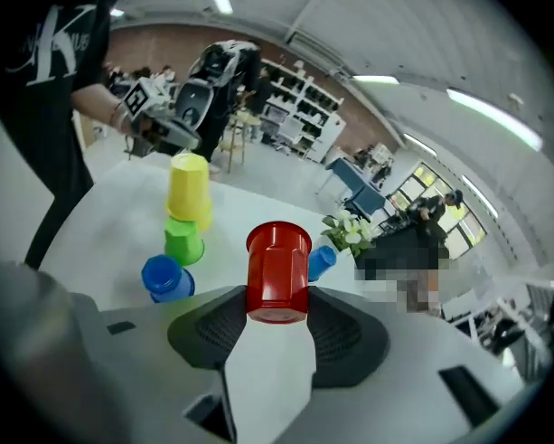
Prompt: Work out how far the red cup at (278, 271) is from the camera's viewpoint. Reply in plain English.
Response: The red cup at (278, 271) is at a depth of 0.10 m.

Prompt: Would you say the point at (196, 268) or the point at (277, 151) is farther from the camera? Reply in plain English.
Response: Of the point at (196, 268) and the point at (277, 151), the one sitting further away is the point at (277, 151).

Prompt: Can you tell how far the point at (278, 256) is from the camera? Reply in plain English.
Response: From where the picture was taken, the point at (278, 256) is about 0.11 m away.

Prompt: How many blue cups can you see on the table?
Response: There are two blue cups.

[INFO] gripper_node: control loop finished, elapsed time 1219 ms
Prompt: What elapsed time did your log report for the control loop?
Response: The log reported an elapsed time of 1219 ms.

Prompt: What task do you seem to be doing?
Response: Sorting or stacking colored cups

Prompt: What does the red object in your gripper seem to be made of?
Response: Plastic

